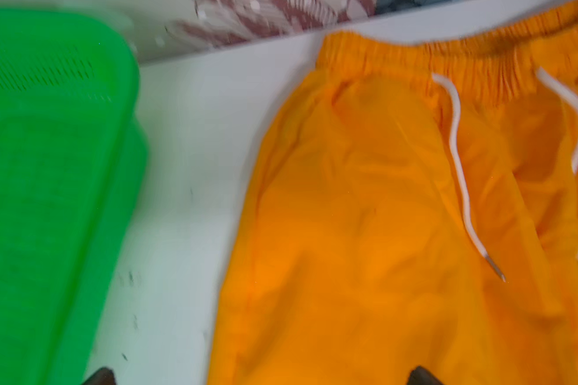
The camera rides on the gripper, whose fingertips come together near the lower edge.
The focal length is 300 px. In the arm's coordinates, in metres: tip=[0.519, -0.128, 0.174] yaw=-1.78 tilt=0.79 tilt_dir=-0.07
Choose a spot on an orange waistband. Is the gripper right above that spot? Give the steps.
Orange waistband: pixel (514, 47)
Going straight down, the gripper lands at: (282, 344)
Gap right in the image ≈ 0.207 m
Gap up in the image ≈ 0.221 m
Image right, in the arm's axes = (cos(yaw), sin(yaw)) = (cos(-1.78), sin(-1.78)) = (-0.208, -0.978)
Image up, in the arm's axes = (-sin(yaw), cos(yaw)) = (0.978, -0.208)
Move = gap right × image right + gap up × image up = 0.207 × (-0.208, -0.978) + 0.221 × (0.978, -0.208) = (0.173, -0.248) m
Target = tip + move = (0.519, -0.128) + (0.173, -0.248) = (0.692, -0.376) m
Distance to move = √(0.173² + (-0.248)²) = 0.302 m
Lined up (within 0.02 m)? 0.302 ≥ 0.02, so no
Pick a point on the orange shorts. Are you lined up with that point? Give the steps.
Orange shorts: pixel (364, 291)
Going straight down, the gripper lands at: (282, 344)
Gap right in the image ≈ 0.065 m
Gap up in the image ≈ 0.036 m
Image right, in the arm's axes = (cos(yaw), sin(yaw)) = (cos(-1.78), sin(-1.78)) = (-0.208, -0.978)
Image up, in the arm's axes = (-sin(yaw), cos(yaw)) = (0.978, -0.208)
Move = gap right × image right + gap up × image up = 0.065 × (-0.208, -0.978) + 0.036 × (0.978, -0.208) = (0.022, -0.071) m
Target = tip + move = (0.519, -0.128) + (0.022, -0.071) = (0.541, -0.199) m
Distance to move = √(0.022² + (-0.071)²) = 0.074 m
Lined up (within 0.02 m)? 0.074 ≥ 0.02, so no
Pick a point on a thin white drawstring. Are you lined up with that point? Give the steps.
Thin white drawstring: pixel (546, 78)
Going straight down, the gripper lands at: (282, 344)
Gap right in the image ≈ 0.222 m
Gap up in the image ≈ 0.187 m
Image right, in the arm's axes = (cos(yaw), sin(yaw)) = (cos(-1.78), sin(-1.78)) = (-0.208, -0.978)
Image up, in the arm's axes = (-sin(yaw), cos(yaw)) = (0.978, -0.208)
Move = gap right × image right + gap up × image up = 0.222 × (-0.208, -0.978) + 0.187 × (0.978, -0.208) = (0.137, -0.256) m
Target = tip + move = (0.519, -0.128) + (0.137, -0.256) = (0.656, -0.384) m
Distance to move = √(0.137² + (-0.256)²) = 0.290 m
Lined up (within 0.02 m)? 0.290 ≥ 0.02, so no
